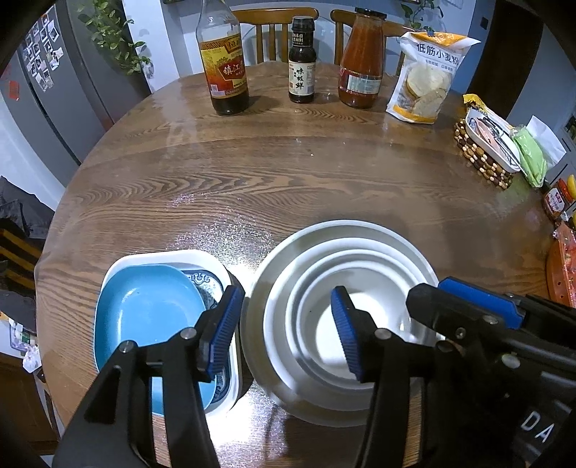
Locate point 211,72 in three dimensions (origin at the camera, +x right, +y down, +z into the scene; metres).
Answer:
(-0.112, -0.236, 0.240)

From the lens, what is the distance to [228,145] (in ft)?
0.919

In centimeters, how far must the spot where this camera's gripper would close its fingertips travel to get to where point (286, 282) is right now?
0.9

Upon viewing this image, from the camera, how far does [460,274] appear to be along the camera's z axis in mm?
192

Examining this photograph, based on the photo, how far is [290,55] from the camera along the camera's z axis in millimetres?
258

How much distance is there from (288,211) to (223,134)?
0.555ft

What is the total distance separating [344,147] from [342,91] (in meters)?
0.131

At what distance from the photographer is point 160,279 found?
0.171 m

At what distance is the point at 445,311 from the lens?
73 mm

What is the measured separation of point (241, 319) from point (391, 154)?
281mm

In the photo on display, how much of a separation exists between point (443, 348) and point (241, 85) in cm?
37.5

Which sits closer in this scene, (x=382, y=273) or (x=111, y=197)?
(x=382, y=273)

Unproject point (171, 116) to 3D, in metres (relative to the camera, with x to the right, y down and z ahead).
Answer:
(-0.224, -0.226, 0.332)

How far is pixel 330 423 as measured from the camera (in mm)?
94

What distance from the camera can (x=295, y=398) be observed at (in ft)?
0.337

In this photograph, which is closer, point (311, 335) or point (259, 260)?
point (311, 335)

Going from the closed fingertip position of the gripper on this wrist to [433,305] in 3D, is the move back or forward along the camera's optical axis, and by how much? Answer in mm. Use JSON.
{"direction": "back", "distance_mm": 50}

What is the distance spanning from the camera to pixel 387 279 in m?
0.144

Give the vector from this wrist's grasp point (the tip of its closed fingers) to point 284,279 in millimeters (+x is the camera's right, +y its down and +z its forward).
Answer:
(-2, -7, 7)

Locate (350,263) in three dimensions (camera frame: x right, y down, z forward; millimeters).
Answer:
(42, 19, 146)

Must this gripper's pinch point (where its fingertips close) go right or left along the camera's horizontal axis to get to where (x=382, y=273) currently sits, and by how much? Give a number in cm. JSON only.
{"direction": "right", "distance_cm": 6.5}

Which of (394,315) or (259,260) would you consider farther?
(259,260)

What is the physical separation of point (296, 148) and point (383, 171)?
0.389ft

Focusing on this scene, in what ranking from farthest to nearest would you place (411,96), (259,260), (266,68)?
(266,68)
(411,96)
(259,260)

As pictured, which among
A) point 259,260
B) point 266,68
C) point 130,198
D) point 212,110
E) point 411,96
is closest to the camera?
point 259,260

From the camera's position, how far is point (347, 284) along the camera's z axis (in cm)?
15.3

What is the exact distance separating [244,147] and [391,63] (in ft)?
4.138
